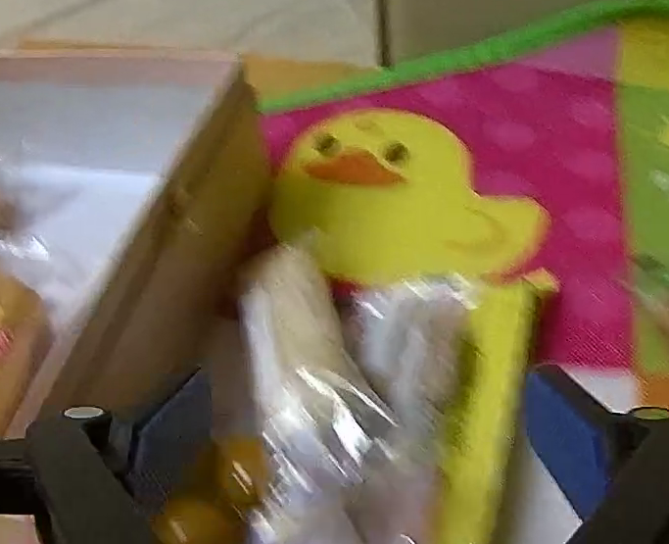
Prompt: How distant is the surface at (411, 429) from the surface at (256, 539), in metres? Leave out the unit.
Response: 0.056

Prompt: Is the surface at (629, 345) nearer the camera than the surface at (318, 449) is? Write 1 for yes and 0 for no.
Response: 0

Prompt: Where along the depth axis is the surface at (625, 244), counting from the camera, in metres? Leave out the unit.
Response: 0.291

